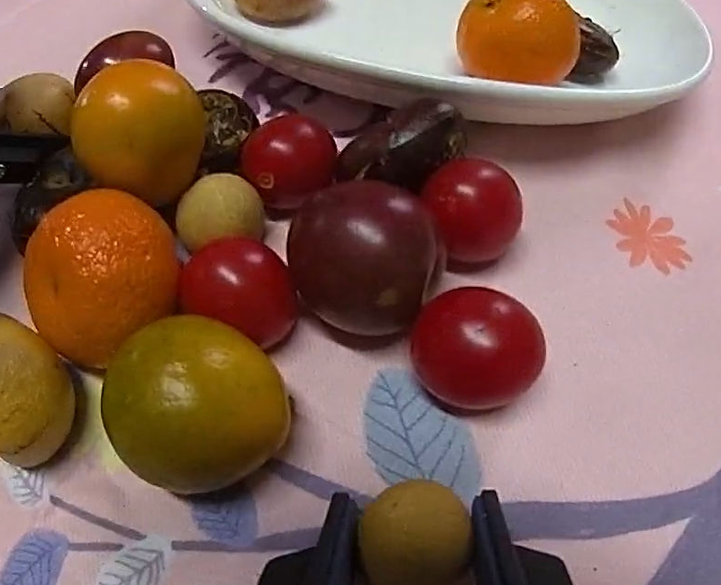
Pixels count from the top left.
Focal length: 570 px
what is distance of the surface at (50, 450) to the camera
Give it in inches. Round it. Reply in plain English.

Along the camera's viewing axis, the surface at (50, 450) is 5in out.

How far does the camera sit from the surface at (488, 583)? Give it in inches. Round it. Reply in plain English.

From where the picture was taken, the surface at (488, 583) is about 3in away.

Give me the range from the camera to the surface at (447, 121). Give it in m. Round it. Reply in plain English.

The range from the camera to the surface at (447, 121) is 0.15m.

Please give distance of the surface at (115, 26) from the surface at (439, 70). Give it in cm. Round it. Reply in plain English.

The distance of the surface at (115, 26) from the surface at (439, 70) is about 17cm.

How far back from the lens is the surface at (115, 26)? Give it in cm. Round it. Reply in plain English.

The z-distance from the camera to the surface at (115, 26) is 25cm.

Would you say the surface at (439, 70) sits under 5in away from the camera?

No

